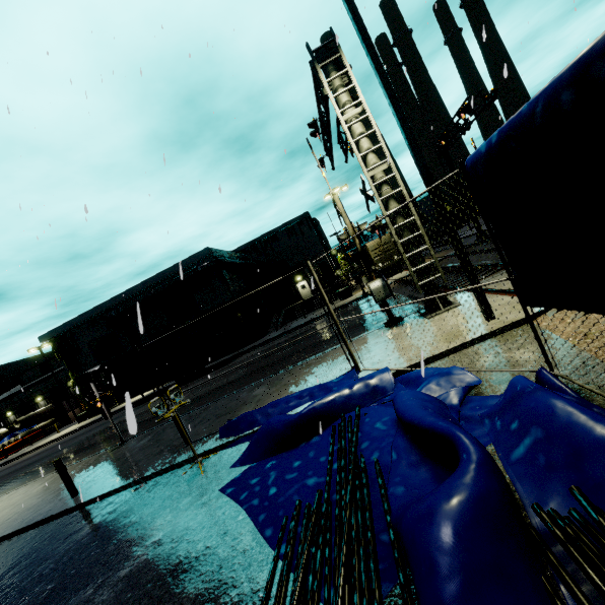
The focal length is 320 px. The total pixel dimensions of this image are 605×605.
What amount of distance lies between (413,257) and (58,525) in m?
12.1

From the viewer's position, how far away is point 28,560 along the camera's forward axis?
6.77m

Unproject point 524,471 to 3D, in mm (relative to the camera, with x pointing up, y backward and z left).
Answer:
(-1651, -3097, -2160)

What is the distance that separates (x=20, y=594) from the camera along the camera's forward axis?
5550mm

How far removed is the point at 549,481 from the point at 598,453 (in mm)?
477

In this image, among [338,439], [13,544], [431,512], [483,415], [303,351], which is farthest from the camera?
[303,351]

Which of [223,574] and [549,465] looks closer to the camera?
[549,465]

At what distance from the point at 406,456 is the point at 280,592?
6.49 ft

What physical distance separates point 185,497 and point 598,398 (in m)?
6.78

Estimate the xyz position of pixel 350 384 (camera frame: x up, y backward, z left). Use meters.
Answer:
(-1.66, -6.49, -0.97)

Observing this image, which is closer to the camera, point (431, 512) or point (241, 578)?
point (431, 512)

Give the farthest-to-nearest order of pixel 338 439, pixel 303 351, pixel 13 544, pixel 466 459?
pixel 303 351, pixel 13 544, pixel 338 439, pixel 466 459

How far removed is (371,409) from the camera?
5.86m

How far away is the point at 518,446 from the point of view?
336 centimetres

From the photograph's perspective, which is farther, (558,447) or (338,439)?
(338,439)

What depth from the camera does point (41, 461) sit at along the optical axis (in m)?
22.7

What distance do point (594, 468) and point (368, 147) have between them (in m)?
9.66

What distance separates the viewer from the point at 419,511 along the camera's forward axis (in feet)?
8.54

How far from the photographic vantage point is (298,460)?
17.8 feet

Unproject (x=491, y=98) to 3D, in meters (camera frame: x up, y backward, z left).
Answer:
(11.89, -19.27, -11.11)

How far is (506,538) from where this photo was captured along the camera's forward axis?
7.47ft

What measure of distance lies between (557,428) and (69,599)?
22.6 feet

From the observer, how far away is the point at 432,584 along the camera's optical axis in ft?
7.05
